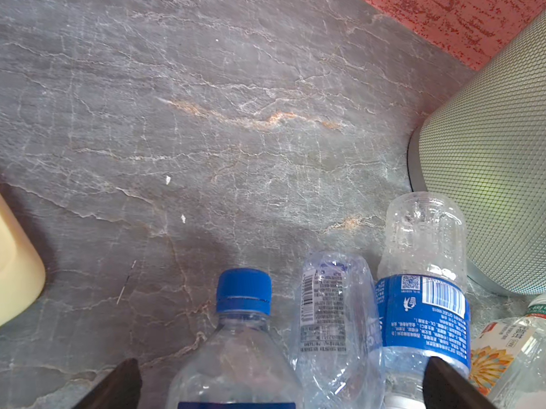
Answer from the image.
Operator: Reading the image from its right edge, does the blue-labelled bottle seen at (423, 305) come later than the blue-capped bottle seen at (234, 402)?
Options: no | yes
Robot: no
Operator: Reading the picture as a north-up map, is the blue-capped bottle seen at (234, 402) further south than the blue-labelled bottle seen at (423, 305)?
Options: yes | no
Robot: yes
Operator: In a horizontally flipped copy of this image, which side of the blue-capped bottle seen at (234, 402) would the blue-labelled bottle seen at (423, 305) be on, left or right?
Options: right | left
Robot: left
